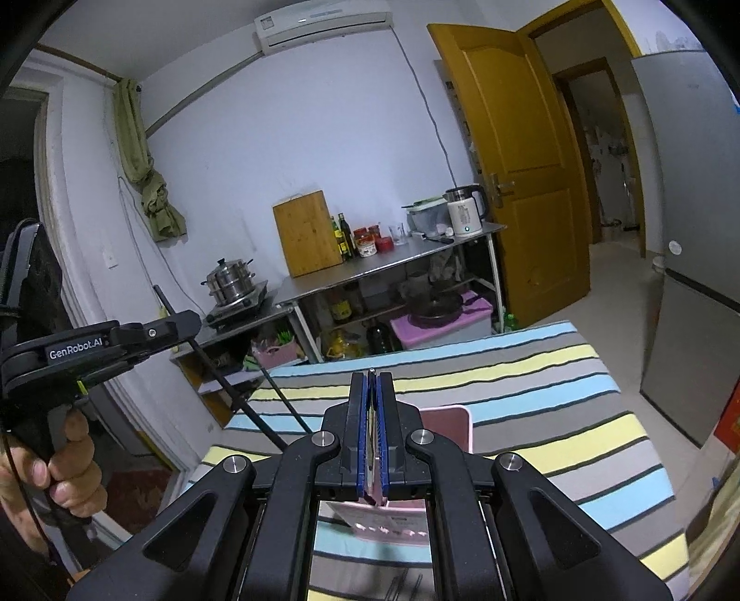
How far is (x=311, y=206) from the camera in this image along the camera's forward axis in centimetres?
150.3

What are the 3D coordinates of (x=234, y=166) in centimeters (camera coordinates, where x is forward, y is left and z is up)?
(139.7, 79.3, 85.4)

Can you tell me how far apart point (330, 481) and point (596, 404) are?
41.6 centimetres

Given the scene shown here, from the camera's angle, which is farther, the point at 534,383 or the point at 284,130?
the point at 284,130

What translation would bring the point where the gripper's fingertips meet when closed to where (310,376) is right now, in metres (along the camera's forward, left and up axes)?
(0.528, 0.138, -0.121)

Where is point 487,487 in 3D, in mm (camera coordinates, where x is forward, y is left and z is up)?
(62, -33, -49)

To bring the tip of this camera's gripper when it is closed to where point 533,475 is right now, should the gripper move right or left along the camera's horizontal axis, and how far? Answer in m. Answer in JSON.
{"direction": "right", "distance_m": 0.043}

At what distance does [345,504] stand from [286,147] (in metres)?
1.71

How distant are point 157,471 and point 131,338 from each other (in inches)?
73.40

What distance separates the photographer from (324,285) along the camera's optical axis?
1.27 metres

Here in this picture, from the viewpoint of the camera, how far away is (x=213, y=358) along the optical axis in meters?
1.40

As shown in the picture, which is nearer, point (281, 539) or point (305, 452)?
point (281, 539)

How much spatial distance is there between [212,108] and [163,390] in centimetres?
164.3

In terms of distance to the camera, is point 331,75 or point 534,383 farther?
point 331,75

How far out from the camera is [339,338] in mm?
1706

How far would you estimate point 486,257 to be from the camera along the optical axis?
1483 mm

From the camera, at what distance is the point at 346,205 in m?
1.58

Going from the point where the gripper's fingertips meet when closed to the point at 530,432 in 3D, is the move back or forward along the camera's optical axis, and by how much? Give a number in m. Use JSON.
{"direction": "forward", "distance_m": 0.185}

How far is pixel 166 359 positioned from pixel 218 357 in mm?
306

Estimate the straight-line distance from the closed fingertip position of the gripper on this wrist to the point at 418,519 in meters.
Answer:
0.17

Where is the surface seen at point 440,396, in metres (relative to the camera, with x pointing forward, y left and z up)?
(0.452, -0.121, -0.145)

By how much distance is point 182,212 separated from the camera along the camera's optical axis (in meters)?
1.42

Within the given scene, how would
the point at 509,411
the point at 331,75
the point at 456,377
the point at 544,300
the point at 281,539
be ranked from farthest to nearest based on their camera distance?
the point at 544,300
the point at 331,75
the point at 456,377
the point at 509,411
the point at 281,539

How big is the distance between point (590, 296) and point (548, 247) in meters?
0.64

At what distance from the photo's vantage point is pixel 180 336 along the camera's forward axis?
155 mm

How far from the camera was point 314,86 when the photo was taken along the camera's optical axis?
1.29 meters

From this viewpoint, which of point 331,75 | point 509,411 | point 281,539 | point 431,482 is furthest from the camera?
point 331,75
